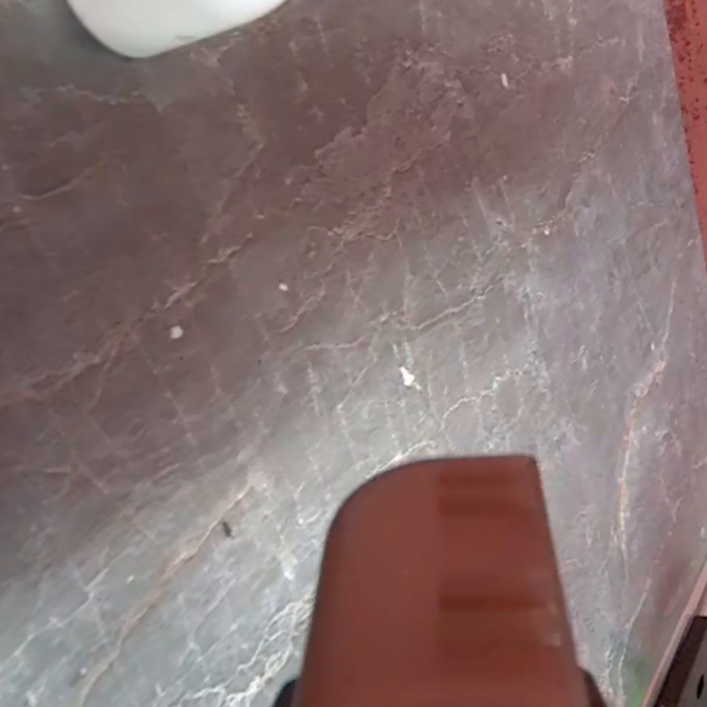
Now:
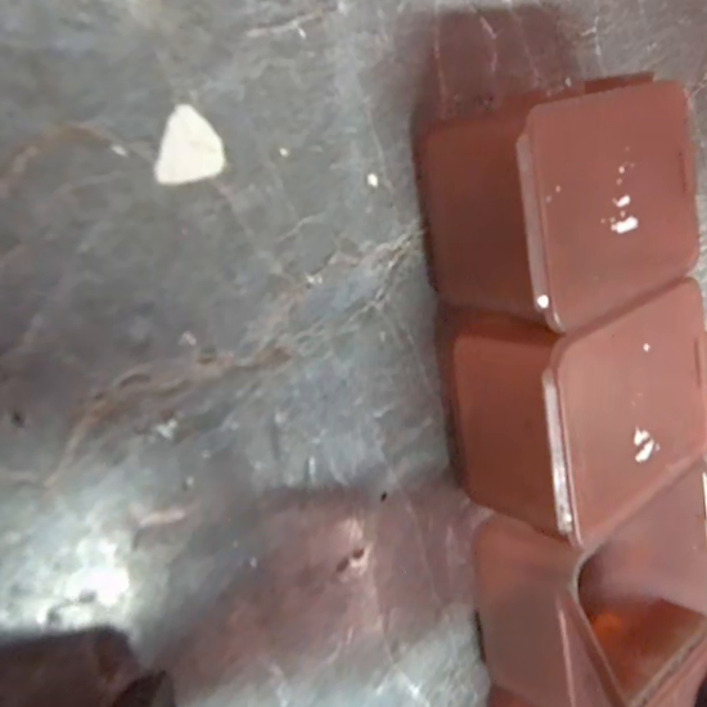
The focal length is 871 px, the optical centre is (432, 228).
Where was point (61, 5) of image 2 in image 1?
out of view
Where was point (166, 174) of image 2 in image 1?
out of view
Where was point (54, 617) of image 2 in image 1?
out of view
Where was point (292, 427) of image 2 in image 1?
out of view
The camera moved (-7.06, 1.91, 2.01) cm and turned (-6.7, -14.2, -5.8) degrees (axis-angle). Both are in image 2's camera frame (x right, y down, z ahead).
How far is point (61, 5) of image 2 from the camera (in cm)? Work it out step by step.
In image 1: out of view, so can't triangulate
Depth ~ 9.0 cm
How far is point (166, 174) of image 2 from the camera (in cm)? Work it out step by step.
In image 1: out of view, so can't triangulate
Depth ~ 9.8 cm
